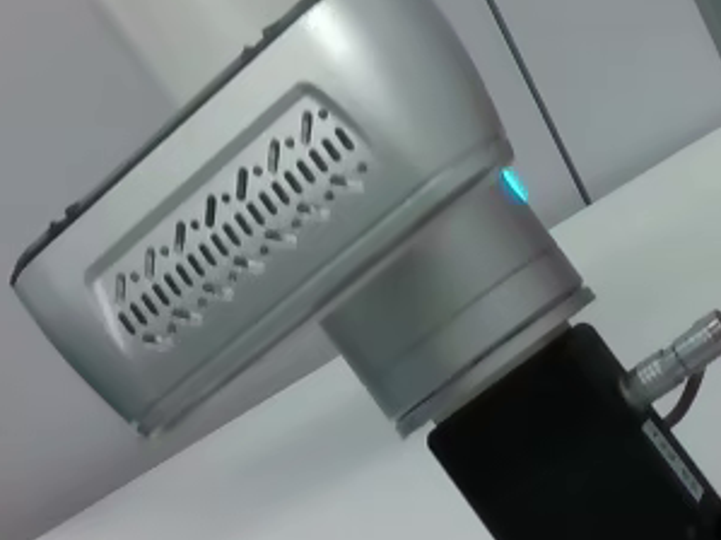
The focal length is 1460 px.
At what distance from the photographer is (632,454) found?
330mm

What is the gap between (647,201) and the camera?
0.764 meters

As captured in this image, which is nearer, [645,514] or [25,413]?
[645,514]

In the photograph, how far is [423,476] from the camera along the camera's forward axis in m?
0.625

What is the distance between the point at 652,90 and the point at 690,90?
0.075ft

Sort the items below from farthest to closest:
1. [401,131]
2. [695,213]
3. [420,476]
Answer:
1. [695,213]
2. [420,476]
3. [401,131]

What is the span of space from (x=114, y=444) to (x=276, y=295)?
522mm

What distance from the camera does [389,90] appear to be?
295 millimetres

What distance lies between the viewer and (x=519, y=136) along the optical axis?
799 millimetres

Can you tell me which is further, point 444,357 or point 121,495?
point 121,495

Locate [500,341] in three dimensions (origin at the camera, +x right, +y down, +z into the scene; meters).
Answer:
(0.032, 0.016, 0.328)

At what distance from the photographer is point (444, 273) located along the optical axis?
327 millimetres

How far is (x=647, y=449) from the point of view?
12.97 inches

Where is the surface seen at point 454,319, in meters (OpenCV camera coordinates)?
(0.021, 0.011, 0.328)

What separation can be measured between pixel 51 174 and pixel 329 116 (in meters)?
0.484

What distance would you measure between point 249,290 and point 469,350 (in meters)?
0.055

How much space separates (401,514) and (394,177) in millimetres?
334

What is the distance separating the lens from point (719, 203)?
2.347 ft

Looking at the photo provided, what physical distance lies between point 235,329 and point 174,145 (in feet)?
0.132

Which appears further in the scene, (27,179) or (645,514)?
(27,179)

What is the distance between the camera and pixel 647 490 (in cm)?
32.9

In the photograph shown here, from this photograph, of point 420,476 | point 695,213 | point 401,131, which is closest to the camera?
point 401,131

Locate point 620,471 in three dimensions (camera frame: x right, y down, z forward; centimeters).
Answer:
(5.9, 4.6, 33.1)
